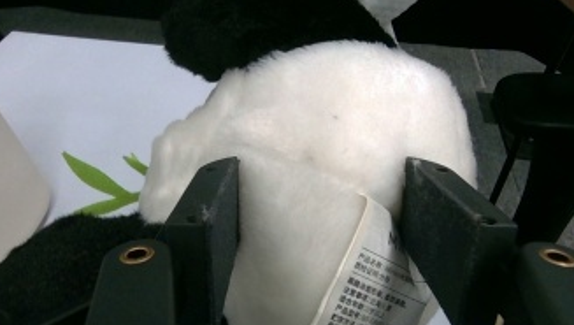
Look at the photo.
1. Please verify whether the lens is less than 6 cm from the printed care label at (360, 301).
No
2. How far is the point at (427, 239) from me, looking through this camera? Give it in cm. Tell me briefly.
8.8 cm, roughly.
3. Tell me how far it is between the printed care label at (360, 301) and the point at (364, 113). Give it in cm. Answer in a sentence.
That's roughly 5.8 cm.
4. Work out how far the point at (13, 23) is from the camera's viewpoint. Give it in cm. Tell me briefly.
Roughly 145.2 cm from the viewpoint.
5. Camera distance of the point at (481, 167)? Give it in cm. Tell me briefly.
Approximately 123.4 cm.
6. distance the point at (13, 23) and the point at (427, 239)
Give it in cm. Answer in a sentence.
They're about 182.7 cm apart.
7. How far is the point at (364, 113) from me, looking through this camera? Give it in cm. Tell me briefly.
Roughly 12.2 cm.
